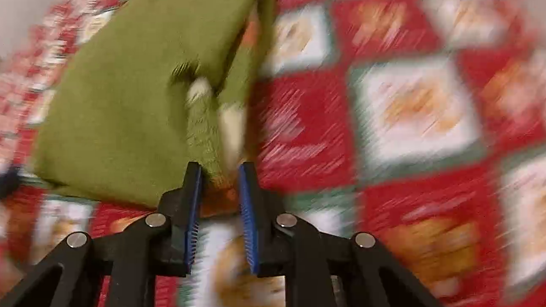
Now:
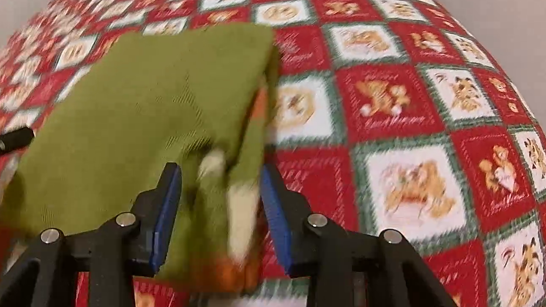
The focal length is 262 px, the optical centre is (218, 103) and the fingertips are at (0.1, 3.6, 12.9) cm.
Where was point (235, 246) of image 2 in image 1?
[226, 162]
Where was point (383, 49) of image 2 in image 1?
out of view
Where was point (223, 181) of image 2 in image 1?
[212, 105]
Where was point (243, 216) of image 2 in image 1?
[232, 134]
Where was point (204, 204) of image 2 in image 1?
[195, 128]
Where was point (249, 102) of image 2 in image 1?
[235, 33]
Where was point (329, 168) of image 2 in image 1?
[324, 87]
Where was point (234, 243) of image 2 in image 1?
[225, 159]
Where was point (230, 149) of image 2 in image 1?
[214, 75]
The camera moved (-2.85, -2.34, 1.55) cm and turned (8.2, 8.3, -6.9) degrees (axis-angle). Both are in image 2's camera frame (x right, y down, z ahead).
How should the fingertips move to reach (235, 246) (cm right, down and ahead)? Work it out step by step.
Same point in image 1: (226, 162)
Lens distortion: large, but it mostly cancels out here
With the camera's turn undone = (226, 162) rotated by (-8.2, -8.3, 6.9) degrees = (178, 202)
Parallax in x = 178 - 235 = -57 px
Pixels from centre = 178 - 218 = -40 px
Depth = (focal length * move right - pixels from centre * move ahead) / parallax = (262 * (-2.85) - (-40) * 1.55) / (-57) = (-746.7 - (-62)) / (-57) = -684.7 / (-57) = 12.0 cm
Right of the camera ~ 0.9 cm
Down from the camera ~ 7.4 cm
From the fingertips = (right, down, depth) - fingertips = (0.9, 7.4, 12.0) - (0.1, 3.6, 12.9) = (0.8, 3.8, -0.9) cm
If I closed now, would that point be between the fingertips? no
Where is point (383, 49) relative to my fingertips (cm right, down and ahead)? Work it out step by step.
Same point in image 1: out of view, so can't triangulate
Depth ~ 24.3 cm
Right of the camera ~ 18.2 cm
Down from the camera ~ -6.0 cm
From the fingertips = (right, down, depth) - fingertips = (18.2, -6.0, 24.3) - (0.1, 3.6, 12.9) = (18.1, -9.6, 11.4) cm
If I closed now, would that point be between the fingertips? no
